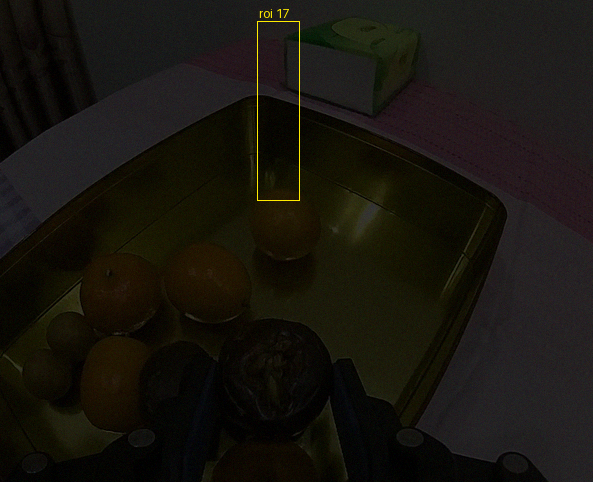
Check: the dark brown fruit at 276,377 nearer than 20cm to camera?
Yes
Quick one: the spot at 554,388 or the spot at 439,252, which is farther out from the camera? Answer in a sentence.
The spot at 439,252 is farther.
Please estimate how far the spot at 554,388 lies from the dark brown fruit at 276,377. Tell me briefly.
Looks like 15.5cm.
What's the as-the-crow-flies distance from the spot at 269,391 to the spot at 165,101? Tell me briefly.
Estimated: 31.7cm.
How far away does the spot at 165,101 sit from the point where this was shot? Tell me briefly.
32.9cm, roughly.
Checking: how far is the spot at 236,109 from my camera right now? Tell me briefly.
22.4cm.
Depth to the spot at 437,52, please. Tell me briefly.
34.8cm.
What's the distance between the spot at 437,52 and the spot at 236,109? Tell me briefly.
Somewhere around 26.3cm.
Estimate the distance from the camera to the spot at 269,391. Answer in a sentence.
I'd say 10.2cm.
